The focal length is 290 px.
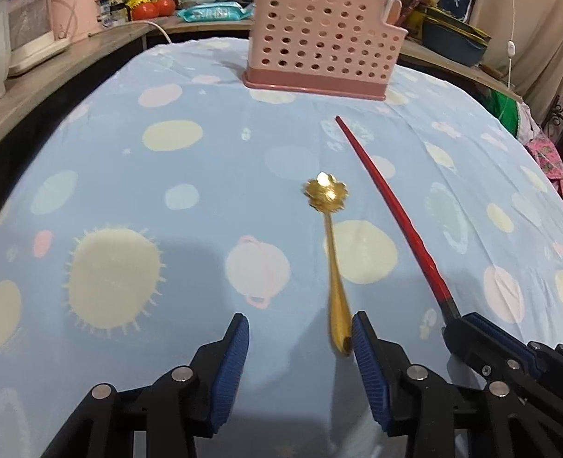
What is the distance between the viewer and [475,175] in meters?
0.244

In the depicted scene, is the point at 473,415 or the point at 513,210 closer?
the point at 473,415

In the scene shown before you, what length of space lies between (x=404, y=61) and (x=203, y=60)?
56.8 centimetres

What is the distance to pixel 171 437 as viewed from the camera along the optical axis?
5.1 centimetres

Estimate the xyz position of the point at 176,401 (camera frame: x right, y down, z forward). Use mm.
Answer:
(-29, 46, 63)

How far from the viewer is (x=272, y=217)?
6.90 inches

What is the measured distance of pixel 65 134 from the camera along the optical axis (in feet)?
0.731

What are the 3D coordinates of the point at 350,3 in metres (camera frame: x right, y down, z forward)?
(0.069, -0.248, 0.231)

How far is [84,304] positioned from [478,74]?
99.8 centimetres

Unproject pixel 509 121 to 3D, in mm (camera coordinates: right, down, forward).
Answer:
(816, -410, 732)

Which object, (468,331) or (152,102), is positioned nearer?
(468,331)

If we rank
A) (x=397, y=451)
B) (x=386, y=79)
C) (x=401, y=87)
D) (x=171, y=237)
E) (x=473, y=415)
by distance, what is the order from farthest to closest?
(x=401, y=87) > (x=386, y=79) > (x=171, y=237) > (x=397, y=451) > (x=473, y=415)

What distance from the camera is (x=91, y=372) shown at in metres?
0.102

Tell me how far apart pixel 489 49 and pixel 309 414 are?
143.0 cm

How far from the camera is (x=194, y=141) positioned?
21.9 centimetres

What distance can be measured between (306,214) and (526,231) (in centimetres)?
22.1

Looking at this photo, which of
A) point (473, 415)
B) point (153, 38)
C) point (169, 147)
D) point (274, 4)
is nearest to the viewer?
point (473, 415)

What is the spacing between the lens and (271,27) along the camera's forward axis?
25.2 centimetres

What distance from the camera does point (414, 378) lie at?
0.219 feet

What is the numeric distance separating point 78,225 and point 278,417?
16.6 cm

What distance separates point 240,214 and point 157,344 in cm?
9.1

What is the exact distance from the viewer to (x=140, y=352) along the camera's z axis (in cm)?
11.4

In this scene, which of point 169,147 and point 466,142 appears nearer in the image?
point 169,147
